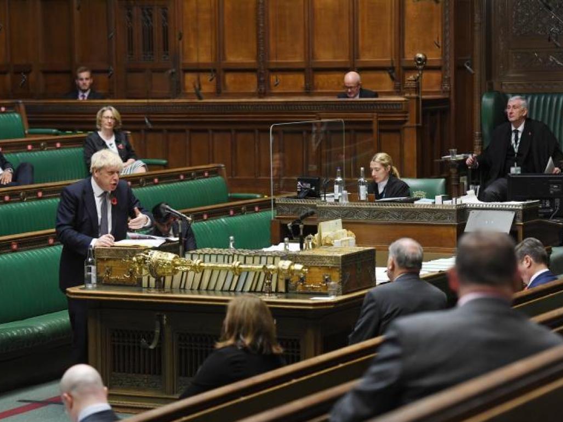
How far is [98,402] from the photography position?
8.45m

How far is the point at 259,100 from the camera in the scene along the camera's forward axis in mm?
26704

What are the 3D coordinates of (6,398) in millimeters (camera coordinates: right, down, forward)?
(-1640, 1121, 15188)

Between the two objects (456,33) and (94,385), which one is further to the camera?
(456,33)

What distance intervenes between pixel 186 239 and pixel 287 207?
3970 millimetres

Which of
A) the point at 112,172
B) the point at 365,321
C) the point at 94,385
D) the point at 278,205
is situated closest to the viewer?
the point at 94,385

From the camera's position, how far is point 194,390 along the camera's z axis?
10271 mm

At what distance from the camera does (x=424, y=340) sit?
579 centimetres

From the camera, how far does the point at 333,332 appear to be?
13.0 meters

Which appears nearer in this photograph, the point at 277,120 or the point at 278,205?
the point at 278,205

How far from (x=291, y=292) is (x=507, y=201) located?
24.8 feet

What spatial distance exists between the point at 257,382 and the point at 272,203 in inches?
450

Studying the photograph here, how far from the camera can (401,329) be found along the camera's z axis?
5817mm

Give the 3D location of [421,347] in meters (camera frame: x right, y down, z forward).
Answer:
(0.32, 0.31, 5.80)

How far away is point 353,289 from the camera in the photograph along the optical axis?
43.6 feet

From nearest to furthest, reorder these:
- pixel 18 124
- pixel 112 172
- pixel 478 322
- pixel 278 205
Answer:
pixel 478 322, pixel 112 172, pixel 278 205, pixel 18 124

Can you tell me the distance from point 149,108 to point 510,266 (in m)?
21.7

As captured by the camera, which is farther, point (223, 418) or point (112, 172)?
point (112, 172)

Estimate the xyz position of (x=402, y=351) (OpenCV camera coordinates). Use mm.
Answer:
(275, 318, 5786)

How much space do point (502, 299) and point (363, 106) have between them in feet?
63.1

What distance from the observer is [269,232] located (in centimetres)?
2024

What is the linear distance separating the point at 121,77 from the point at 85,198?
54.1 feet

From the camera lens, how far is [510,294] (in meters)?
6.03
